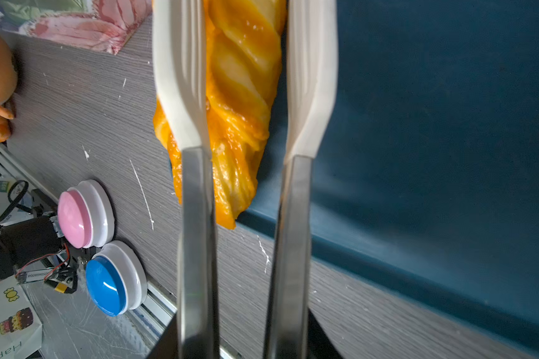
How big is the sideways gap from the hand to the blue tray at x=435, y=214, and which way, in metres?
0.098 right

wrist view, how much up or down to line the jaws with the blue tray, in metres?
0.022 up

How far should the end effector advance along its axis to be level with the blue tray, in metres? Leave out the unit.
0.024

